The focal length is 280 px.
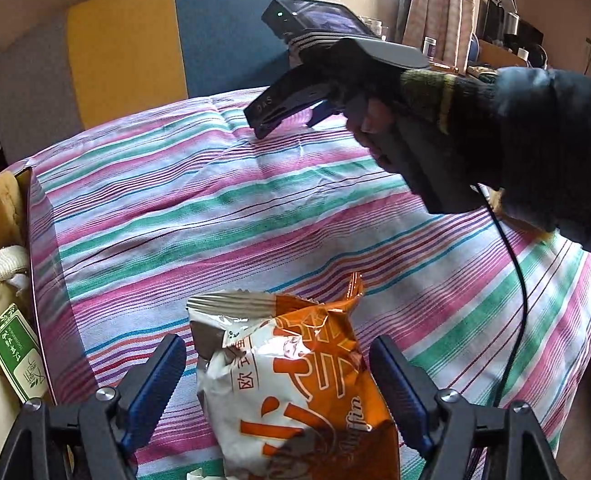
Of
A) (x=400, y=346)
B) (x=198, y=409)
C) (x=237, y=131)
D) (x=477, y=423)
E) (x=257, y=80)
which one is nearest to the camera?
(x=477, y=423)

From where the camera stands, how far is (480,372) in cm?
12.0

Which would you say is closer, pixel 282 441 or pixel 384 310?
pixel 282 441

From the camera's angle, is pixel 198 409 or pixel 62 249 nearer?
pixel 198 409

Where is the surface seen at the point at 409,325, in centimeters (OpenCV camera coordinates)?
(6.5, 4.7, 14.2)

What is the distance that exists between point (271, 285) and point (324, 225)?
0.206 ft

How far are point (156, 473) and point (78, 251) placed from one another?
6.66 inches

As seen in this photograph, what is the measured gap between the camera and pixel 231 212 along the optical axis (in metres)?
0.204

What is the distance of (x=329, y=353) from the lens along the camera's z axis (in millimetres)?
86

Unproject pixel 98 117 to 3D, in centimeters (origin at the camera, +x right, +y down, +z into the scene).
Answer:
(-62.8, -41.5, 67.9)

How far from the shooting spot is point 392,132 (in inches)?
6.24

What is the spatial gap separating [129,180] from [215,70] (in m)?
0.736

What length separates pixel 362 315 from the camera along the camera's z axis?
0.146 metres

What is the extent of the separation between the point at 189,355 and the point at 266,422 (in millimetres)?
68

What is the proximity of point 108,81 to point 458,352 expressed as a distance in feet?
3.334

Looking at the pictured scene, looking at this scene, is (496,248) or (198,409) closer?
(198,409)

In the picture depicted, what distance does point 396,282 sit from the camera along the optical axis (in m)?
0.164

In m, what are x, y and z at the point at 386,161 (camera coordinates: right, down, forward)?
(0.064, -0.055, 0.184)

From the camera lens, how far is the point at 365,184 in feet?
0.781

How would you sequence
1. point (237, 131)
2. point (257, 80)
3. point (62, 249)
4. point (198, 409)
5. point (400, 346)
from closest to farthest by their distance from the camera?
1. point (198, 409)
2. point (400, 346)
3. point (62, 249)
4. point (237, 131)
5. point (257, 80)

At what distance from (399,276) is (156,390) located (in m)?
0.148

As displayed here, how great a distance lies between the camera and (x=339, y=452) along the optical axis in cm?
7.3

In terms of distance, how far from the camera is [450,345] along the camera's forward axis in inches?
5.22
